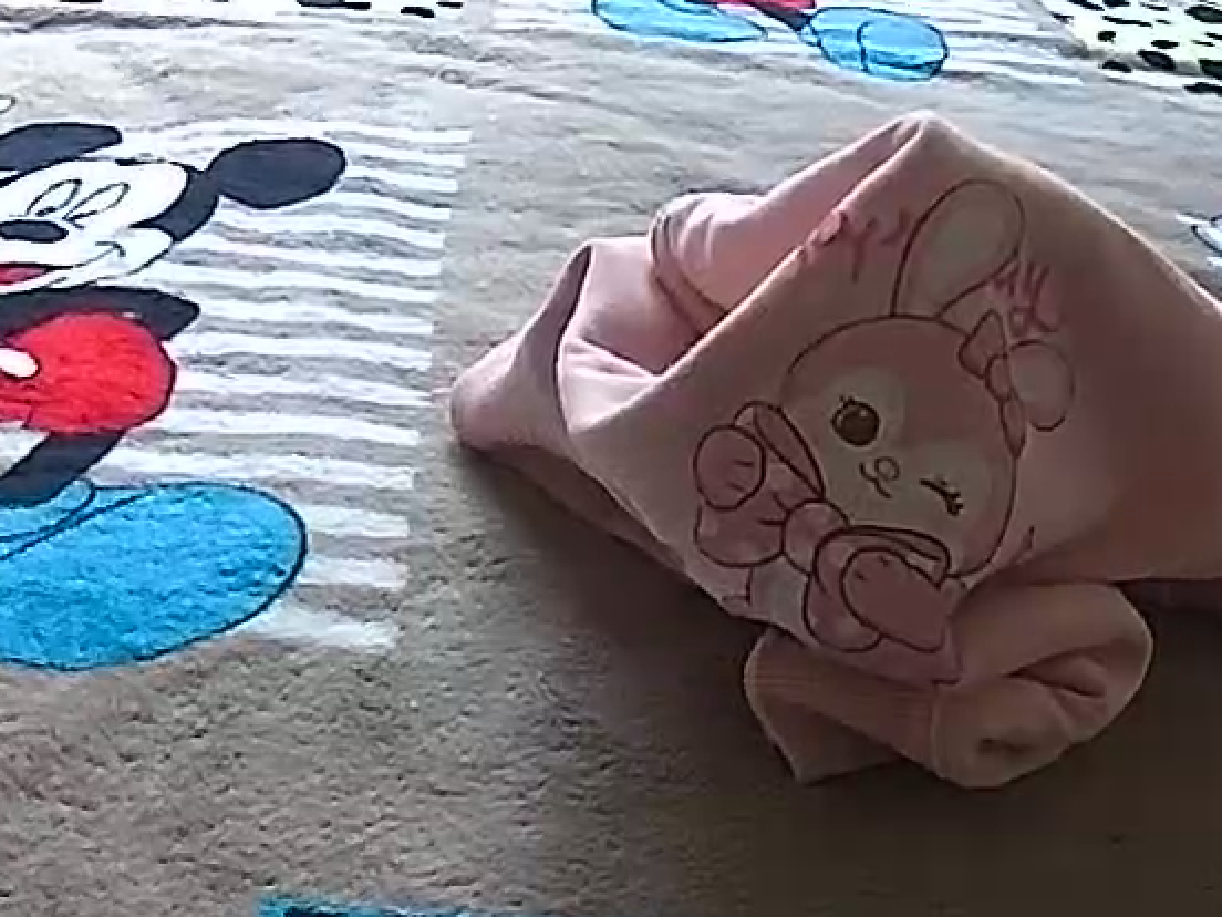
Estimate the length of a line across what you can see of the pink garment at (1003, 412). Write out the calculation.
Physical size ≈ 13.5 cm
Endpoints: (747, 669), (1162, 254)
Size in pixels = √((1162 − 747)² + (669 − 254)²) = 587 px
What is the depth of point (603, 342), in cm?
40.3
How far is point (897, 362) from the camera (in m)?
0.330
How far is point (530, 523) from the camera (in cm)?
44.2
